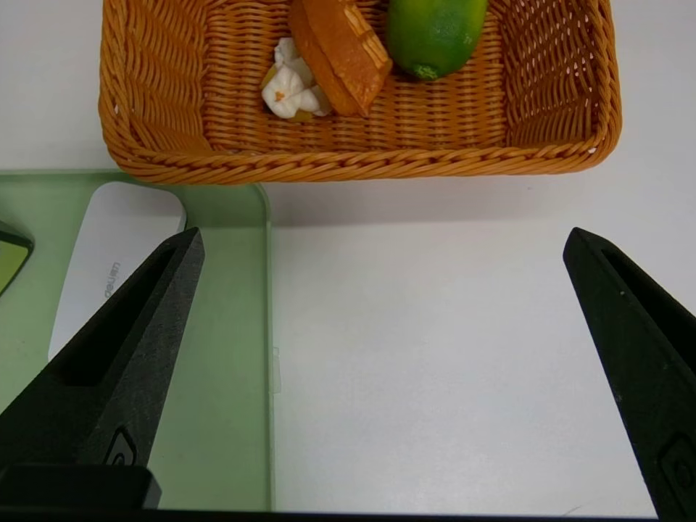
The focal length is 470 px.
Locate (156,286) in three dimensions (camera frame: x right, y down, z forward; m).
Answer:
(-0.040, 0.005, 0.096)

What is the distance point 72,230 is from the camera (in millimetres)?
328

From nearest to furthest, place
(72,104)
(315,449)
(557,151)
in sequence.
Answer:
(557,151)
(315,449)
(72,104)

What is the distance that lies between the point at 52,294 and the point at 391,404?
0.24 metres

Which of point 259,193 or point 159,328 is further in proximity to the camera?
point 259,193

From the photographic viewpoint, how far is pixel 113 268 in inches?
11.58

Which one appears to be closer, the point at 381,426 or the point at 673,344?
the point at 673,344

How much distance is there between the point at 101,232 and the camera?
0.30 meters

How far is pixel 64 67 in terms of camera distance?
34.8 cm

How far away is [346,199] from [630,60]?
262 millimetres

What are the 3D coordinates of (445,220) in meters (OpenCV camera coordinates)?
(0.072, -0.030, 0.349)

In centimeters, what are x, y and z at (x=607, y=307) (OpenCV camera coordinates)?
(5.1, 0.9, 9.2)

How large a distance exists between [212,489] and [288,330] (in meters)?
0.11

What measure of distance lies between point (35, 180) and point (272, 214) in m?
0.17

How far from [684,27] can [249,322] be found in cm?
42.5

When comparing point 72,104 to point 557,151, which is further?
point 72,104

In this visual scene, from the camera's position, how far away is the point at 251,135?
1.096 ft

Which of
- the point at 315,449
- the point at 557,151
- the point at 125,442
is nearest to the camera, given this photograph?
the point at 125,442

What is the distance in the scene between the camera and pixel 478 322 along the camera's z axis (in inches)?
13.31

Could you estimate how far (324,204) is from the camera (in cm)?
34.5

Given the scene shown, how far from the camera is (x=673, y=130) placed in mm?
375

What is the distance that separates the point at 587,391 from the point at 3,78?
48.4 cm

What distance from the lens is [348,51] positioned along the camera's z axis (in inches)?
10.72
